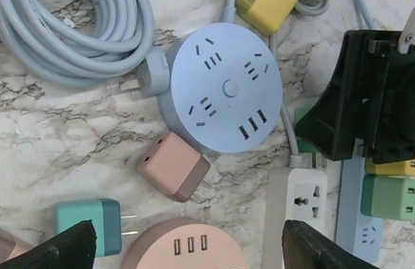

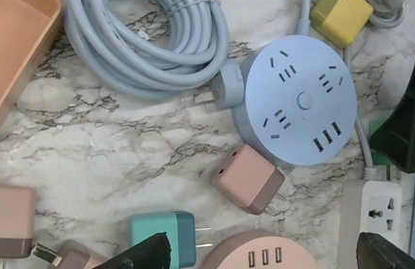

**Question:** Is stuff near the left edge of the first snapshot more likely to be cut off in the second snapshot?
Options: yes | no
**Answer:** no

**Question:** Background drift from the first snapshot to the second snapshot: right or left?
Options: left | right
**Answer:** right

